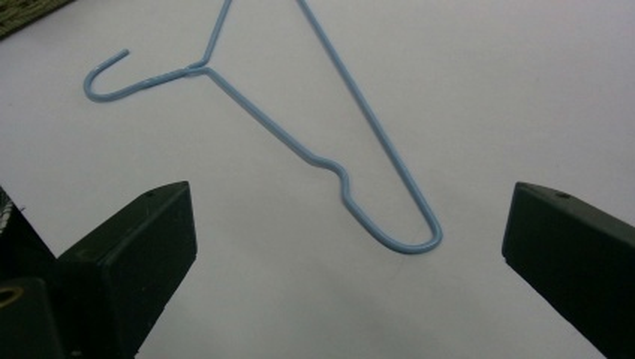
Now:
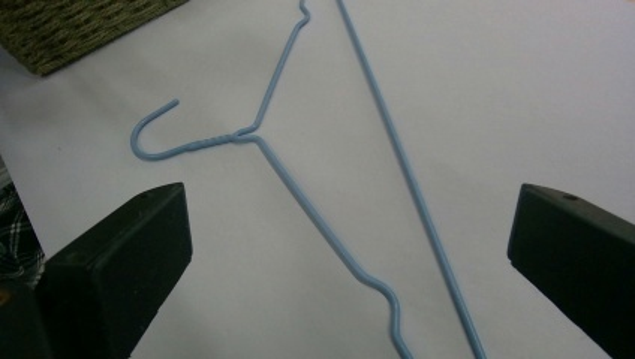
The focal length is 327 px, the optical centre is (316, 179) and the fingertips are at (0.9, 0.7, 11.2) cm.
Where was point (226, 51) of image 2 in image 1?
[171, 6]
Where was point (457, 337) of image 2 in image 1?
[401, 192]
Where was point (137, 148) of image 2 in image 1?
[90, 93]
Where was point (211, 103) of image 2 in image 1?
[161, 49]
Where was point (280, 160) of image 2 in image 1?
[231, 84]
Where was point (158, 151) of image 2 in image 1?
[112, 91]
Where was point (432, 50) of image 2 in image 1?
out of view
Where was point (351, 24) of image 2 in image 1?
out of view
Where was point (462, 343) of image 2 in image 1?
[405, 196]
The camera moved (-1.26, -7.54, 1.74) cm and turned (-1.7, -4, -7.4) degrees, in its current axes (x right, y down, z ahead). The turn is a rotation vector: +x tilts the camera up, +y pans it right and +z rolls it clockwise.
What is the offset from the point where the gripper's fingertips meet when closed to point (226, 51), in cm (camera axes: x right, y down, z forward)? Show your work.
Same point in image 1: (171, 6)
Lens distortion: small
Corrected for the turn = (171, 6) rotated by (1.7, 4, 7.4) degrees = (219, -18)
Disparity in y = -18 - 51 = -69 px
Pixels from centre = -18 - 179 = -197 px
Depth = (focal length * move down - pixels from centre * move ahead) / disparity = (327 * (-7.54) - (-197) * 1.74) / (-69) = (-2465.58 - (-342.78)) / (-69) = -2122.8 / (-69) = 30.8 cm
Right of the camera = (x - centre x) * depth / focal length = (226 - 316) * 30.8 / 327 = -8.5 cm
Down from the camera = (y - centre y) * depth / focal length = (51 - 179) * 30.8 / 327 = -12.1 cm
From the fingertips = (right, down, depth) - fingertips = (-8.5, -12.1, 30.8) - (0.9, 0.7, 11.2) = (-9.4, -12.8, 19.6) cm
Between the fingers? no
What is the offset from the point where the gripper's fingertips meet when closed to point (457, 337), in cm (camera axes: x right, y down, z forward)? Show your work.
Same point in image 1: (401, 192)
Lens distortion: small
Corrected for the turn = (401, 192) rotated by (1.7, 4, 7.4) degrees = (424, 195)
Disparity in y = 195 - 337 = -142 px
Pixels from centre = 195 - 179 = 16 px
Depth = (focal length * move down - pixels from centre * move ahead) / disparity = (327 * (-7.54) - 16 * 1.74) / (-142) = (-2465.58 - 27.84) / (-142) = -2493.42 / (-142) = 17.6 cm
Right of the camera = (x - centre x) * depth / focal length = (457 - 316) * 17.6 / 327 = 7.6 cm
Down from the camera = (y - centre y) * depth / focal length = (337 - 179) * 17.6 / 327 = 8.5 cm
From the fingertips = (right, down, depth) - fingertips = (7.6, 8.5, 17.6) - (0.9, 0.7, 11.2) = (6.7, 7.8, 6.4) cm
Between the fingers? no
